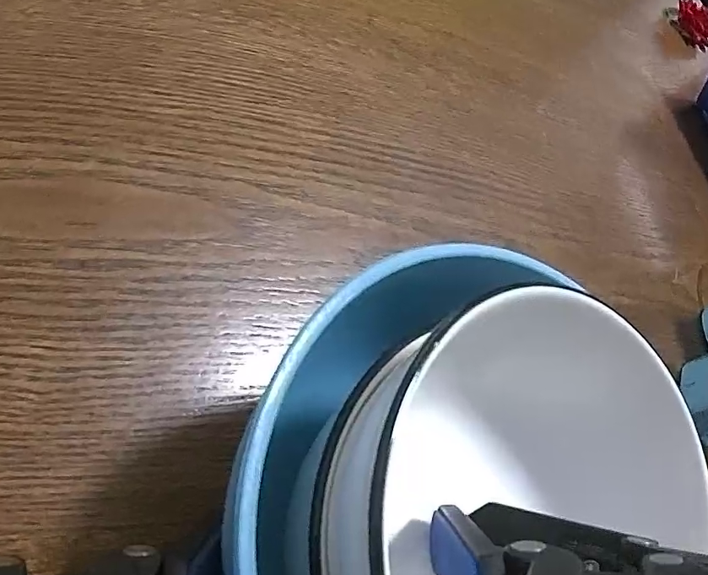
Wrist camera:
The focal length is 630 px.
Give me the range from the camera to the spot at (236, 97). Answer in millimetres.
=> 236 millimetres, roughly.
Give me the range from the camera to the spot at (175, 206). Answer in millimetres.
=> 204 millimetres, roughly.
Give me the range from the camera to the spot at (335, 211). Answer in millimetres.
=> 236 millimetres, roughly.
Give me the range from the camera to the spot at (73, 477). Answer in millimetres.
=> 154 millimetres, roughly.
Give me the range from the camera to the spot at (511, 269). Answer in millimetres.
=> 161 millimetres, roughly.
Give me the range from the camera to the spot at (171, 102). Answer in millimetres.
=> 220 millimetres, roughly.
